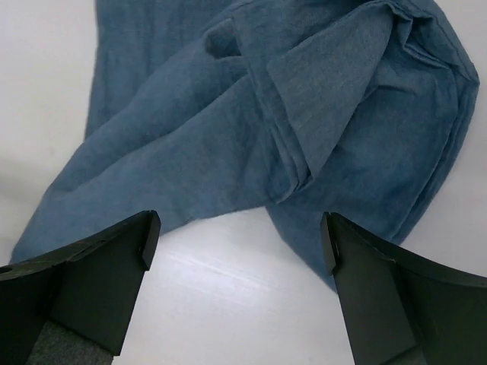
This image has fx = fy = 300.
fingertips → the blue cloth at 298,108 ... 75 mm
